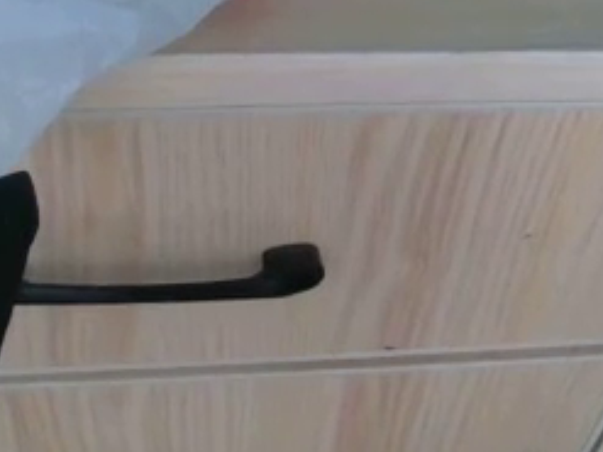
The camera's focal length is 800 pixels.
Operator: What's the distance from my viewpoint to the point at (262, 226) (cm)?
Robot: 26.3 centimetres
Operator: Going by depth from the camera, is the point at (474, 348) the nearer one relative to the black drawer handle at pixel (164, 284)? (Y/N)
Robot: N
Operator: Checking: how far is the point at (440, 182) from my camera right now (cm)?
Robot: 25.9 centimetres
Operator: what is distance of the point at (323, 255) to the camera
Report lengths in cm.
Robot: 27.6 centimetres
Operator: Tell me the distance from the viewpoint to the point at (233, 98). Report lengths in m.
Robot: 0.224 metres
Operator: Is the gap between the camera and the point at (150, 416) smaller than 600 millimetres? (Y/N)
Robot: Y
